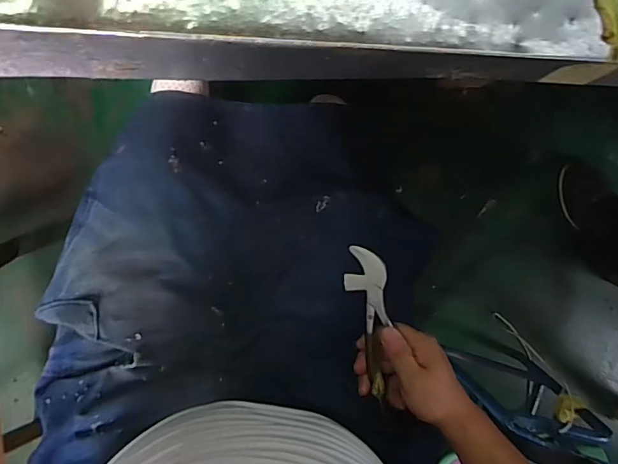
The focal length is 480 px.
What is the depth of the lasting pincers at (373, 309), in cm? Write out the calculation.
Edge pixels: (362, 246), (378, 398)
Physical size ≈ 16.1 cm
Apparent size = √((378 − 362)² + (398 − 246)²) = 153 px
Depth = focal length × physical size / apparent size = 480 × 16.1 / 153 = 50.5 cm
